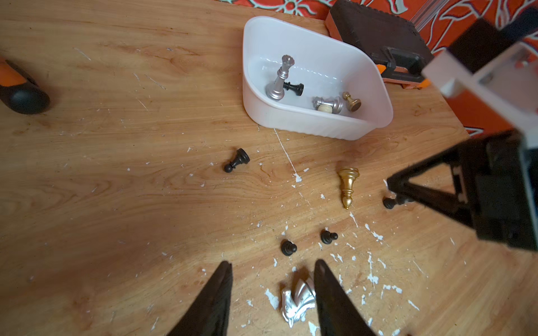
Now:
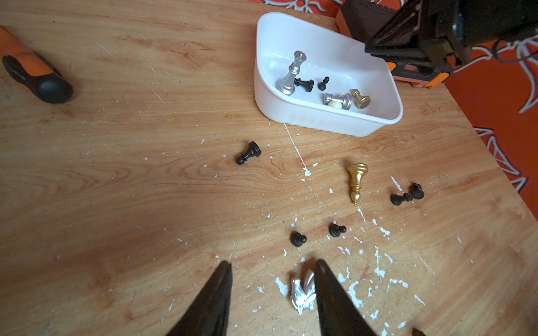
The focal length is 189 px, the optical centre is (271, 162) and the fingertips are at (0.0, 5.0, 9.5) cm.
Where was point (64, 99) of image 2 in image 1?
[39, 109]
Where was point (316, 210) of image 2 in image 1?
[307, 216]
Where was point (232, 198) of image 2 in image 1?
[219, 207]
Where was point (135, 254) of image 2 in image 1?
[116, 272]
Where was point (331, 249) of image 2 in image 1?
[323, 256]
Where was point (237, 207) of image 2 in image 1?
[225, 217]
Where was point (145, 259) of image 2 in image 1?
[126, 276]
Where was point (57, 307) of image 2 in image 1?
[30, 332]
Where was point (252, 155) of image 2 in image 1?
[240, 162]
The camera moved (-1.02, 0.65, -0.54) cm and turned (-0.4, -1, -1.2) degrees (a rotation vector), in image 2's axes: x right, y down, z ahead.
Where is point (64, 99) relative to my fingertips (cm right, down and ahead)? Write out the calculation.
In image 1: (39, 109)
Lens distortion: small
Without the rotation = (39, 109) rotated by (0.4, 1, 1.2) degrees = (48, 104)
Disparity in x = 48 - 64 = -16 px
Pixels from centre = 48 - 271 = -223 px
Depth = (focal length × move right - pixels from centre × move ahead) / disparity = (189 × (-1.02) - (-223) × (-0.54)) / (-16) = (-192.78 - 120.42) / (-16) = -313.2 / (-16) = 19.6 cm
Right of the camera ≈ -21.7 cm
Down from the camera ≈ -6.1 cm
From the fingertips = (right, down, depth) - fingertips = (-21.7, -6.1, 19.6) - (0.0, 5.0, 9.5) = (-21.7, -11.1, 10.1) cm
Between the fingers? no
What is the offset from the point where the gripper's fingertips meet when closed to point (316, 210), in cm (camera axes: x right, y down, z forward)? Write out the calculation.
In image 1: (307, 216)
Lens distortion: small
Without the rotation = (307, 216) rotated by (0.4, 1, 1.2) degrees = (309, 216)
Disparity in x = 309 - 316 = -7 px, too small to triangulate
Depth ≈ 25.9 cm
Right of the camera ≈ 6.1 cm
Down from the camera ≈ 6.1 cm
From the fingertips = (right, down, depth) - fingertips = (6.1, 6.1, 25.9) - (0.0, 5.0, 9.5) = (6.1, 1.1, 16.4) cm
Between the fingers? no
